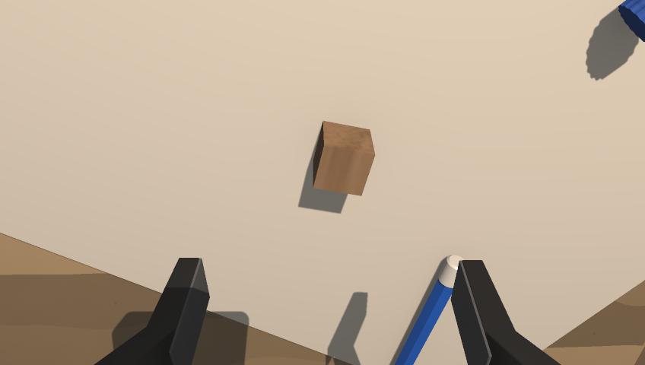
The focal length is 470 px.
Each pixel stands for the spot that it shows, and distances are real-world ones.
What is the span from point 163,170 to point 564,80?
0.569 feet

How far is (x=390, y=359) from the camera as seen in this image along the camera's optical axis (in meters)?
0.295

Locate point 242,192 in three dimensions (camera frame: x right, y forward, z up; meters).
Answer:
(-0.037, 0.219, -0.004)

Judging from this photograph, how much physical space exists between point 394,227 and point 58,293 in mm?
187

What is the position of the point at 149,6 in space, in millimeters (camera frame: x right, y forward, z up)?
(-62, 170, 64)

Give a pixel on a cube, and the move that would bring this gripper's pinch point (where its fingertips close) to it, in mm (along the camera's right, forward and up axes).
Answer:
(342, 158), offset (6, 32, 41)

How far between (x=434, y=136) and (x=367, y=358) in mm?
160

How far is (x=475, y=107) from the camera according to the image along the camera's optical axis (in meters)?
0.196

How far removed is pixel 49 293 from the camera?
0.259 m

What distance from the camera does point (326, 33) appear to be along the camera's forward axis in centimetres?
17.7

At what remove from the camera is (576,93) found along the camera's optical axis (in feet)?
0.634

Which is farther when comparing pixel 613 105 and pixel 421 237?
pixel 421 237

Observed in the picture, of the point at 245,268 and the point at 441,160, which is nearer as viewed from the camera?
the point at 441,160

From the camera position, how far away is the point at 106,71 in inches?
7.24

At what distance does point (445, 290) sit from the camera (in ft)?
0.803

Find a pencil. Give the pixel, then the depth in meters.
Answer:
[430,312], 0.255 meters

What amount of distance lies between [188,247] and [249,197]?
0.046m

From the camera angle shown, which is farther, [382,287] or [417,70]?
[382,287]

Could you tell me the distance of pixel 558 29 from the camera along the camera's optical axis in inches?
7.00
